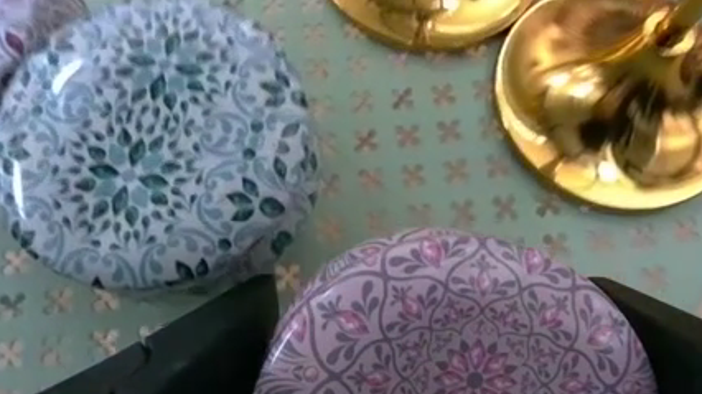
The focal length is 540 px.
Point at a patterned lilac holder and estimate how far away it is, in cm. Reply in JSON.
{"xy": [457, 383], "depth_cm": 7.2}
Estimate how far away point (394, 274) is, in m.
0.073
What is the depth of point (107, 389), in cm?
6.1
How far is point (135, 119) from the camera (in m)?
0.093
